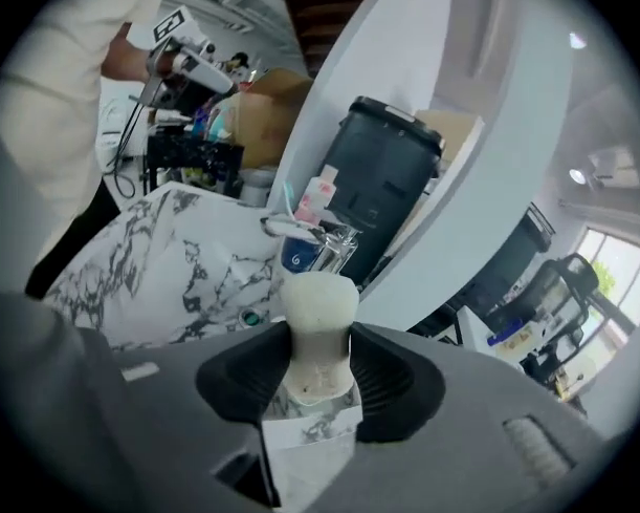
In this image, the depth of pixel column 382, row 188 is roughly 67.7 cm.
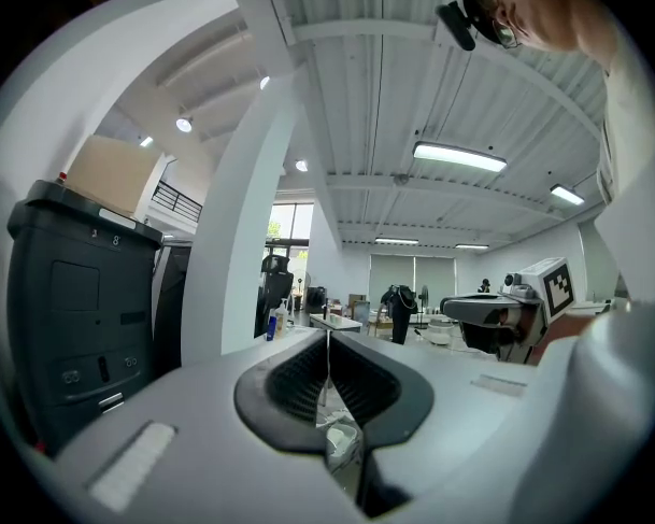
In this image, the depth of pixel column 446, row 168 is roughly 174.9 cm.
